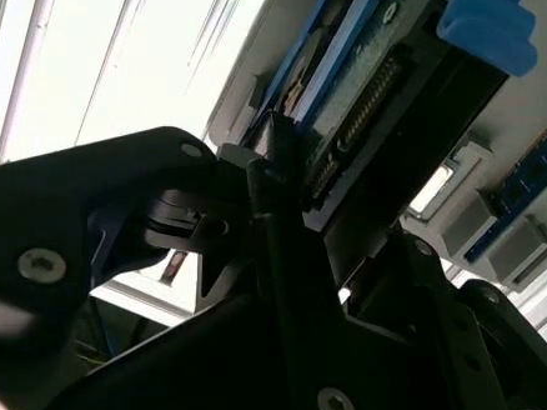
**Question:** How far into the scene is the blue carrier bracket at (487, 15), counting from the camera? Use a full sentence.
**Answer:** Measured from the camera, the blue carrier bracket at (487, 15) is 3.4 inches away.

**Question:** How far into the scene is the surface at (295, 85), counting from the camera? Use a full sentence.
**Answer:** Measured from the camera, the surface at (295, 85) is 7.2 inches away.

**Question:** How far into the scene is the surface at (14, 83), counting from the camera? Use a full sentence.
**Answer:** Measured from the camera, the surface at (14, 83) is 10.7 inches away.

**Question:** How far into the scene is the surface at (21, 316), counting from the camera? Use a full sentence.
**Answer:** Measured from the camera, the surface at (21, 316) is 2.5 inches away.

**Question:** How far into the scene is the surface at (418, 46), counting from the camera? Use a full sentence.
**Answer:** Measured from the camera, the surface at (418, 46) is 3.7 inches away.

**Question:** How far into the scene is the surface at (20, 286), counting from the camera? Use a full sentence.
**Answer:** Measured from the camera, the surface at (20, 286) is 2.6 inches away.

